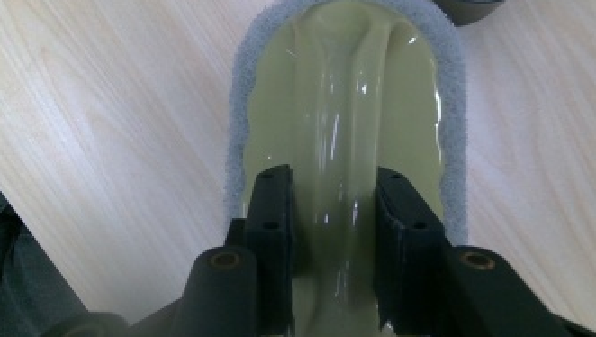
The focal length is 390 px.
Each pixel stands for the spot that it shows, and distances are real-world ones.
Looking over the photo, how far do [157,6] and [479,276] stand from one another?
196 millimetres

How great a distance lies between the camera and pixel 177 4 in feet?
0.651

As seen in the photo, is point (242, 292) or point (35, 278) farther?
point (35, 278)

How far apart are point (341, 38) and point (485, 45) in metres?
0.132

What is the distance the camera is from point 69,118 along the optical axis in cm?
20.9

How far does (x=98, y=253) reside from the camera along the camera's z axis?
218 mm

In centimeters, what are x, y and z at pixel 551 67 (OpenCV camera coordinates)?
(12.4, -4.9, 19.3)

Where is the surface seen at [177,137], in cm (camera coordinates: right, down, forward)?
(-6.4, -1.6, 20.7)

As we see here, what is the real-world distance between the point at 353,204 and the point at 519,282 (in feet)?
0.121

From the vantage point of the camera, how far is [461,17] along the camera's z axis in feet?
0.593

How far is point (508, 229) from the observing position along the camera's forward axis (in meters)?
0.205

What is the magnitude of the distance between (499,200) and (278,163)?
0.476ft

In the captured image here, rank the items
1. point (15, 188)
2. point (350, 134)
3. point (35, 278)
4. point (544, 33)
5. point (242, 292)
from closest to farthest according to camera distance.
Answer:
1. point (242, 292)
2. point (350, 134)
3. point (544, 33)
4. point (15, 188)
5. point (35, 278)

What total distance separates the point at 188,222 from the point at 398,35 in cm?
15.5

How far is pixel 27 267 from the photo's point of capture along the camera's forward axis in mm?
330

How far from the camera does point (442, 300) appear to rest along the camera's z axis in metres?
0.074

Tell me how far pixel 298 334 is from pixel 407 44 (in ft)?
0.256

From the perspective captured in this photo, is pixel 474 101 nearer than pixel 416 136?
No

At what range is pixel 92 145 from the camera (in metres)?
0.210

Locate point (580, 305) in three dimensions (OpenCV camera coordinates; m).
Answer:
(0.151, 0.073, 0.209)

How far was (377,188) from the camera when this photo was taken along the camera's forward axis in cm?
9.3

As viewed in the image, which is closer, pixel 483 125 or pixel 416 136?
pixel 416 136

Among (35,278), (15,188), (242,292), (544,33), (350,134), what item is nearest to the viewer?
(242,292)
